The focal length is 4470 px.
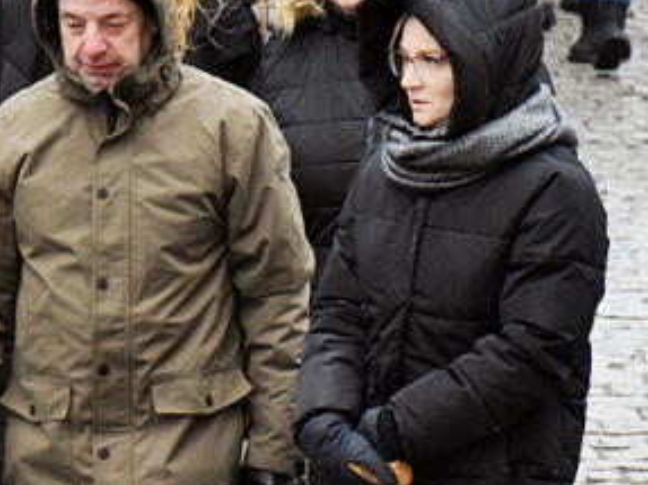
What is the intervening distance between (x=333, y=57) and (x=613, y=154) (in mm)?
9741

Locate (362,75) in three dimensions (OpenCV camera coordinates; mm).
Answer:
(77, -336, 9003)

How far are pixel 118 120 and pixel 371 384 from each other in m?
0.72

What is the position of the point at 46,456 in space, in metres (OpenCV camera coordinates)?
(-0.54, 0.42, 8.77)

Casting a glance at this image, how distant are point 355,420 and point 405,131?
0.56 meters

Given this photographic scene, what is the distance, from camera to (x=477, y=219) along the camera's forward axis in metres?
8.34

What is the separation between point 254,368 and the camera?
888cm

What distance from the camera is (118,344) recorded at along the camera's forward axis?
8674mm

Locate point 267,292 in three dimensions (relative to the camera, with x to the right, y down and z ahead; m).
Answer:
(-0.11, 0.10, 8.88)

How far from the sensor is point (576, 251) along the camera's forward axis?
27.1 ft

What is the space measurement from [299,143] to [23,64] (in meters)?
0.67

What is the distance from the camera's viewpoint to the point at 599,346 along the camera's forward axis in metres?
15.5

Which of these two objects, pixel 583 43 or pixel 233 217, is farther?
pixel 583 43

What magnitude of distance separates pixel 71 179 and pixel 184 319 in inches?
13.8

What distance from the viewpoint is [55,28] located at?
8917 millimetres

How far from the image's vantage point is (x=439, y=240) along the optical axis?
8407 millimetres

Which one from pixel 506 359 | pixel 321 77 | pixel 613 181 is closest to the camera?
pixel 506 359

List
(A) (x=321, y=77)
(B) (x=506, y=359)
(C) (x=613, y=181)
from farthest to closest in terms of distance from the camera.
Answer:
(C) (x=613, y=181) > (A) (x=321, y=77) > (B) (x=506, y=359)

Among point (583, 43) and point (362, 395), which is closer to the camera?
point (362, 395)

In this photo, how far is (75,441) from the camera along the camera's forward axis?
8.76m

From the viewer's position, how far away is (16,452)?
29.0 ft

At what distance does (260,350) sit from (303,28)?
1.40 metres

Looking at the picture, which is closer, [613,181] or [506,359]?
[506,359]
